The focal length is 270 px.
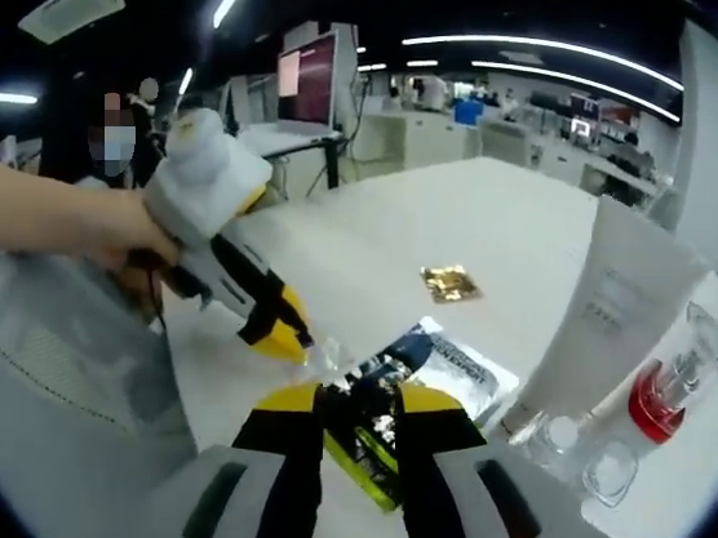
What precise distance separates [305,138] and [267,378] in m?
0.504

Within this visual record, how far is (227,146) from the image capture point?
143 millimetres

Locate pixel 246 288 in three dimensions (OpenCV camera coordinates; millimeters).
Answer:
(-97, 17, 221)

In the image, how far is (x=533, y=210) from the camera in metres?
0.535

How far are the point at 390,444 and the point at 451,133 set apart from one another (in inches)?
103.90

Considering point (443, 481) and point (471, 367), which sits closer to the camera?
point (443, 481)

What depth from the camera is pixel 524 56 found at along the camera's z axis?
9.274 ft

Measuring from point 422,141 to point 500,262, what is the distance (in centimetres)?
260.7

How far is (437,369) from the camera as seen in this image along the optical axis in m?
0.226

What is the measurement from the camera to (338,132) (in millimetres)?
571

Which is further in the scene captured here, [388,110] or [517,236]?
[388,110]

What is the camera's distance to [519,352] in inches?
9.28

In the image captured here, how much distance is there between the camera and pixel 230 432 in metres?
0.178

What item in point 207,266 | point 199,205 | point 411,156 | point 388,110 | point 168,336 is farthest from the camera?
point 388,110

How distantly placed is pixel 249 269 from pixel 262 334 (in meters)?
0.057

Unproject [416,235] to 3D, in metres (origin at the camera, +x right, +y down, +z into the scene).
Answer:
(0.094, -0.055, 0.439)

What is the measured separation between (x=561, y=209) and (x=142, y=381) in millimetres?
870

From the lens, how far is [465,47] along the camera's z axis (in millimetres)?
3295

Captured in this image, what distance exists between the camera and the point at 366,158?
3.281 meters

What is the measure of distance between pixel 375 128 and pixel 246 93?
2.453m

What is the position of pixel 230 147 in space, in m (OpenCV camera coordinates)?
(-0.081, -0.076, 0.147)

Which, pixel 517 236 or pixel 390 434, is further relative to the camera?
pixel 517 236

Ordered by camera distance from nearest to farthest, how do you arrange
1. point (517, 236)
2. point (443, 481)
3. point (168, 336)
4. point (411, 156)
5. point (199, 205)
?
1. point (443, 481)
2. point (199, 205)
3. point (168, 336)
4. point (517, 236)
5. point (411, 156)
